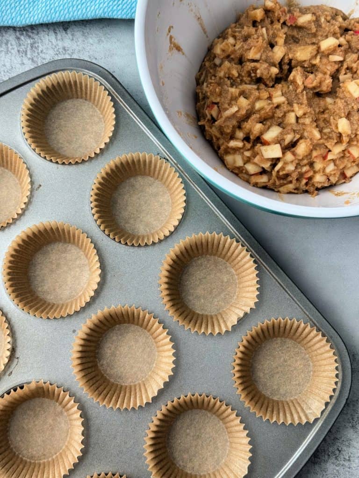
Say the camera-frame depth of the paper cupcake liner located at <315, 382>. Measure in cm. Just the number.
44.5
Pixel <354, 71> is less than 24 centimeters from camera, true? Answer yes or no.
No.
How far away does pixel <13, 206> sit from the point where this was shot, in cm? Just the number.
46.3
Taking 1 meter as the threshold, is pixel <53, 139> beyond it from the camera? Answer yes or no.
No.
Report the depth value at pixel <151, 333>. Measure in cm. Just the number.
45.0
